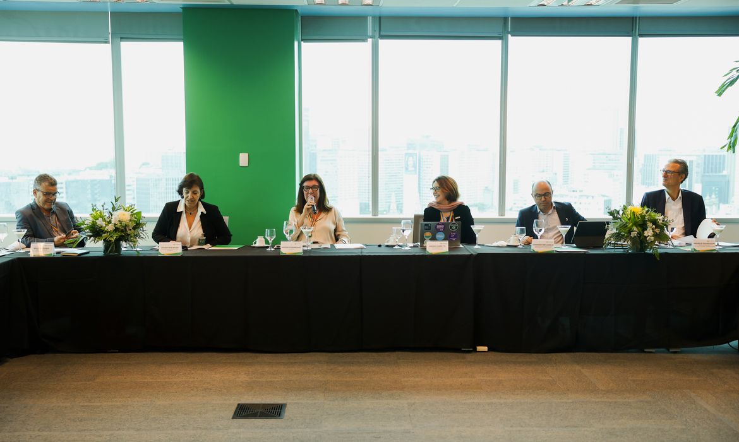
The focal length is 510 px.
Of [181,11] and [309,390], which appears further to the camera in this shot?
[181,11]

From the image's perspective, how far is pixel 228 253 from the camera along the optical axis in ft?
12.4

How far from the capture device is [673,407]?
2.87 meters

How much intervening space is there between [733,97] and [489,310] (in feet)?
17.0

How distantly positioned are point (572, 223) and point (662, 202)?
0.93m

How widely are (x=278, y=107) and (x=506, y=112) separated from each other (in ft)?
9.24

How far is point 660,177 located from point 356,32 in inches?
167

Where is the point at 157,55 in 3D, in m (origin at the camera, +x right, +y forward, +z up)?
(-2.63, 6.37, 2.06)

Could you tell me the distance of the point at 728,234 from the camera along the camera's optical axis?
6492mm

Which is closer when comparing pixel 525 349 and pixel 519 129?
pixel 525 349

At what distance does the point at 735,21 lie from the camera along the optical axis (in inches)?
249

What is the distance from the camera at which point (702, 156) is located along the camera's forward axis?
656cm

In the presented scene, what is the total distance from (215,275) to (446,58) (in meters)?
4.26

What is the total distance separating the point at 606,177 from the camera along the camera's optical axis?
6617 mm

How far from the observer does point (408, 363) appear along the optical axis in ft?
11.7

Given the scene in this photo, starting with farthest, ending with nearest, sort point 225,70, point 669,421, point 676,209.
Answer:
point 225,70 → point 676,209 → point 669,421

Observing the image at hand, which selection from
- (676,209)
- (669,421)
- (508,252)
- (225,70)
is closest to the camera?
(669,421)

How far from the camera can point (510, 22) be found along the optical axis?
631 centimetres

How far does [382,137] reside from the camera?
6.53m

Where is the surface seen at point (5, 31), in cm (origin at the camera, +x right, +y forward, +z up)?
(-445, 627, 231)

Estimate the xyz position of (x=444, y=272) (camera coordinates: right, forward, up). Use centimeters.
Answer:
(54, 367, -37)

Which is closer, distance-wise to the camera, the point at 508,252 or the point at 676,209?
the point at 508,252

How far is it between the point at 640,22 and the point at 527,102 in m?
1.64
